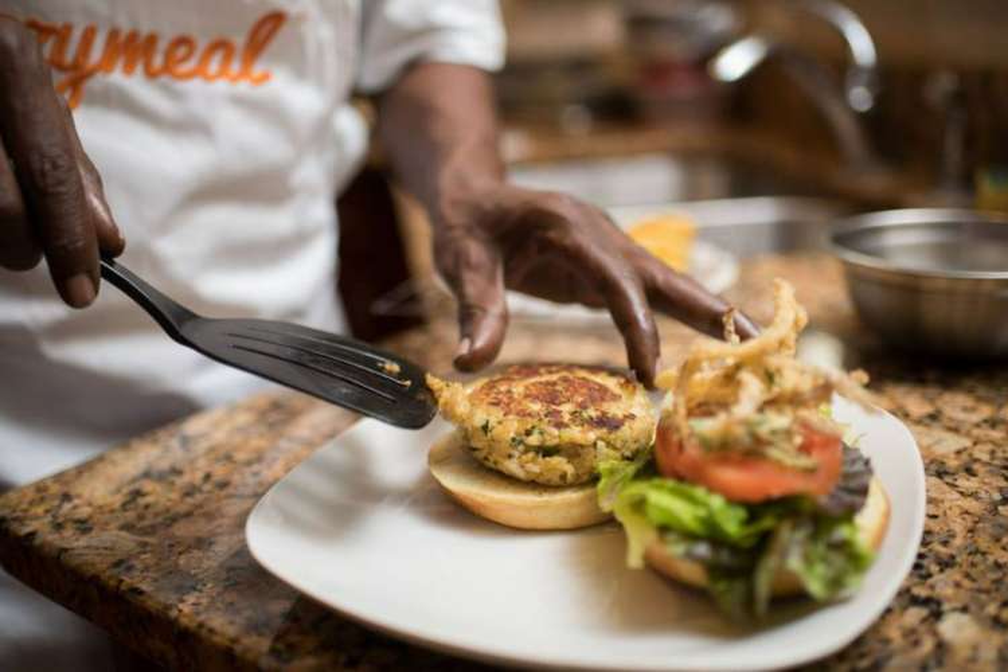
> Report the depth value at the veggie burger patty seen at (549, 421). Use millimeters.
679
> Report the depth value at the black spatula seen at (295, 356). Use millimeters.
681
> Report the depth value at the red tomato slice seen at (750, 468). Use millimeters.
596
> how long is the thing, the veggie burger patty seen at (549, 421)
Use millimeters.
101
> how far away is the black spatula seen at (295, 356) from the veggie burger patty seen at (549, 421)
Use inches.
4.8
